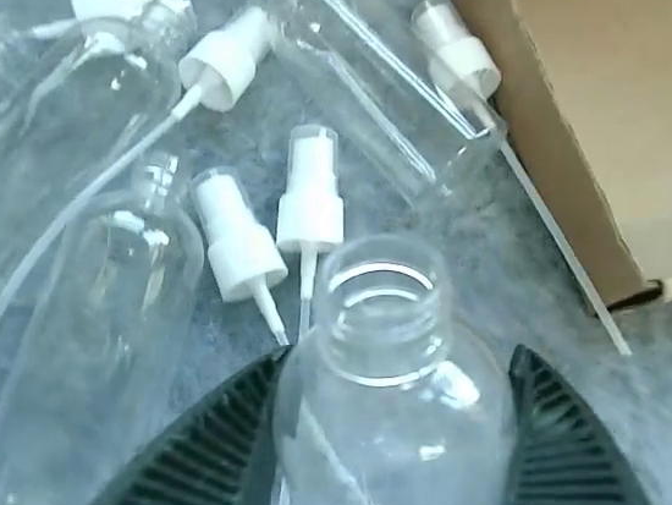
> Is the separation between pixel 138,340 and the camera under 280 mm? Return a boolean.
True
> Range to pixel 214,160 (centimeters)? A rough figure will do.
~21 cm
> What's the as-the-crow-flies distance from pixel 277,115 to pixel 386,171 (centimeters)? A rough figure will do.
~5 cm
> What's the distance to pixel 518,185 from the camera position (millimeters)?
~208 mm
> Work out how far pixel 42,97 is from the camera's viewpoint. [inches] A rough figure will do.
~8 in
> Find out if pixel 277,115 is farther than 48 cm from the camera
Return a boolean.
False
